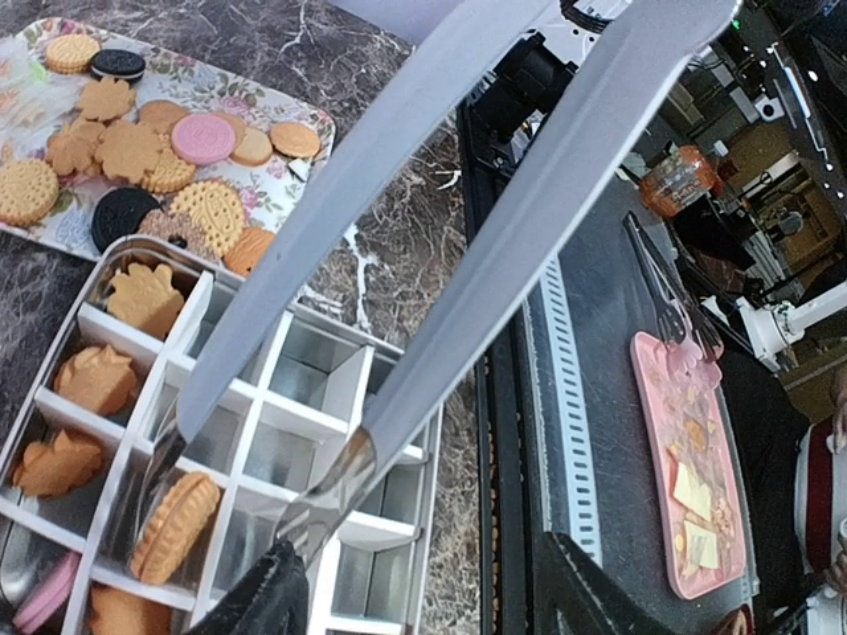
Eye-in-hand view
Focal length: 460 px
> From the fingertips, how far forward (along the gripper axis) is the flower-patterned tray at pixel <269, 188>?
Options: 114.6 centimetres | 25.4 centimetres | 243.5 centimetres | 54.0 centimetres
25.4 centimetres
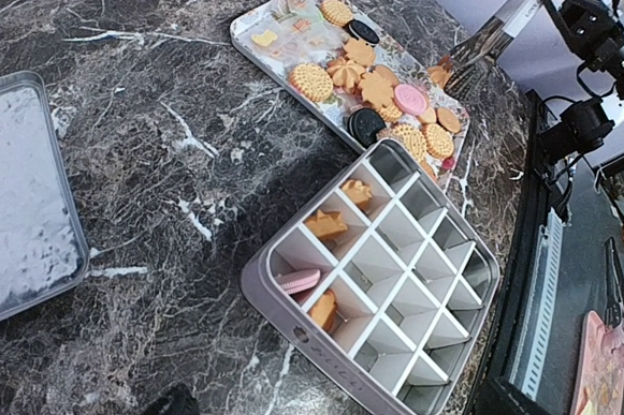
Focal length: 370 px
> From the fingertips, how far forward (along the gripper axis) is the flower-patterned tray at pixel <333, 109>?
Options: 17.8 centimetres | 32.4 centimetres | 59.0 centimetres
32.4 centimetres
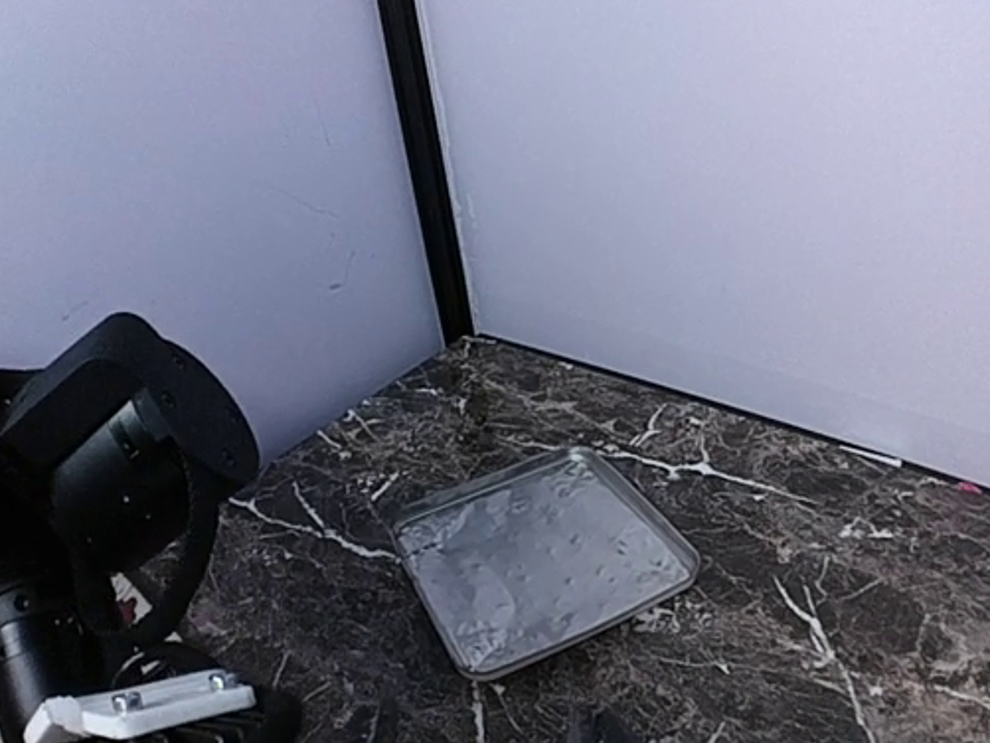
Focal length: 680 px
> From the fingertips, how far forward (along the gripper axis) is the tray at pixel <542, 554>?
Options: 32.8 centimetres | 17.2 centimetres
32.8 centimetres
